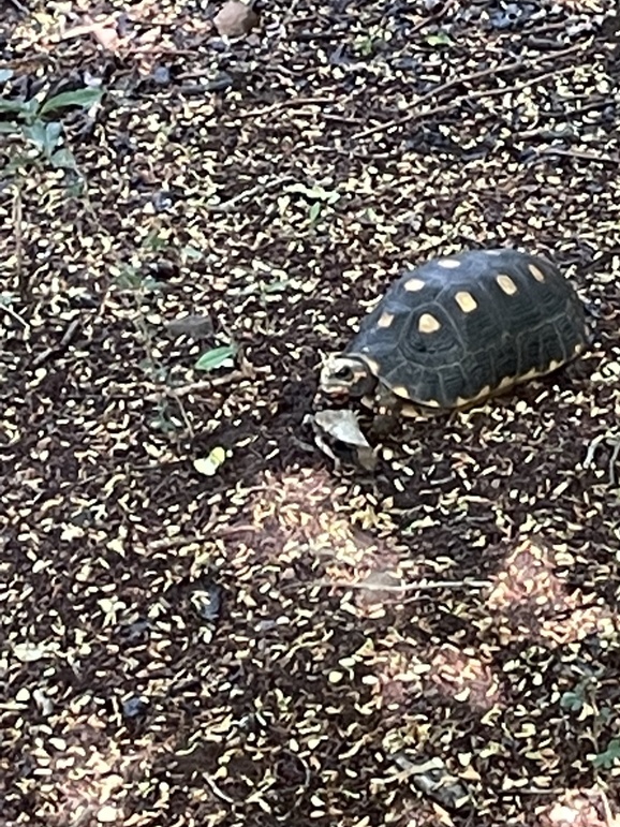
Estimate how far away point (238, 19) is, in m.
4.793
